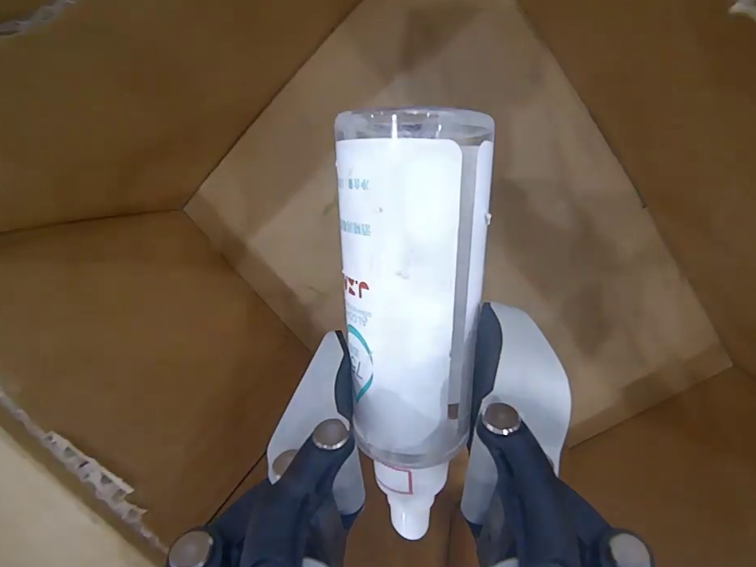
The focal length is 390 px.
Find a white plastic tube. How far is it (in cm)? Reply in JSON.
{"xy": [412, 171], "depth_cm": 8.5}
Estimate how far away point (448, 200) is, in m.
0.089
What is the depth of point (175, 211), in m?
0.248
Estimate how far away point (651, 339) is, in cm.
24.3
